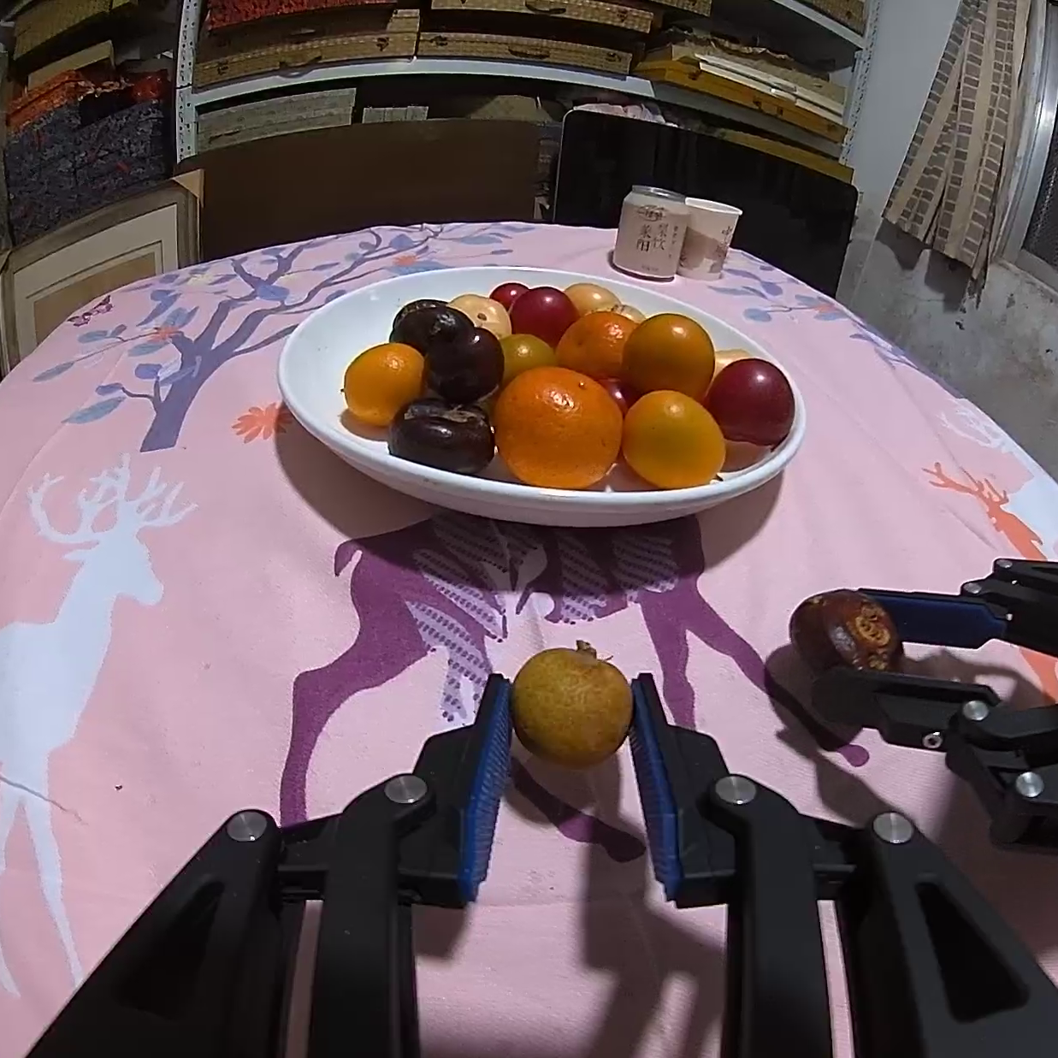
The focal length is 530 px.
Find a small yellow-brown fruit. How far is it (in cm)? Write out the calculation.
Position in the image: (568, 702)
Opposite edges: (523, 666), (617, 748)
Size in the image = √((617 − 523)² + (748 − 666)²) = 125 px
True size ≈ 2.7 cm
Depth = focal length × true size ÷ size in the image = 530 × 2.7 ÷ 125 = 11.4 cm
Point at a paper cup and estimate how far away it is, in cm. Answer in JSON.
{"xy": [711, 232], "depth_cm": 44.1}
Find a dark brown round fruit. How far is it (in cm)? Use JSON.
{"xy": [440, 436], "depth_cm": 17.4}
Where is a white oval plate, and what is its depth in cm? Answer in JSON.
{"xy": [350, 324], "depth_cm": 25.0}
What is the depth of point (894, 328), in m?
1.33
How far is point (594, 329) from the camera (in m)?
0.22
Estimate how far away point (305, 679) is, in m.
0.14
